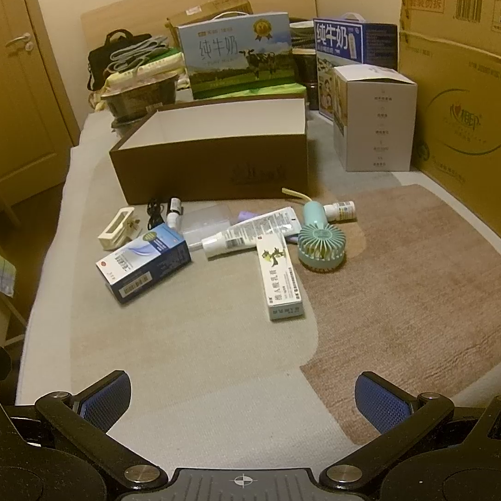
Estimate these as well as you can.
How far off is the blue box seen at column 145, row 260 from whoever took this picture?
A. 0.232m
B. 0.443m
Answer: B
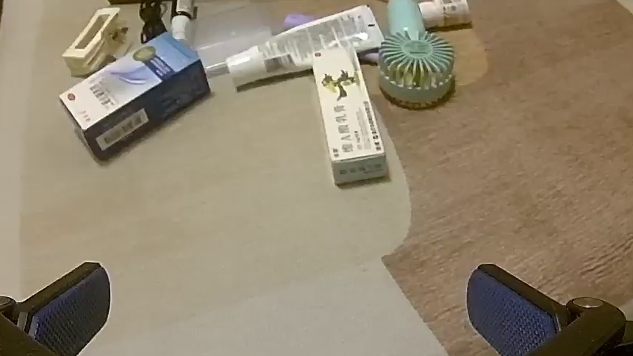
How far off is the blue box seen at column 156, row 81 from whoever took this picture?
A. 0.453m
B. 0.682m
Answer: A
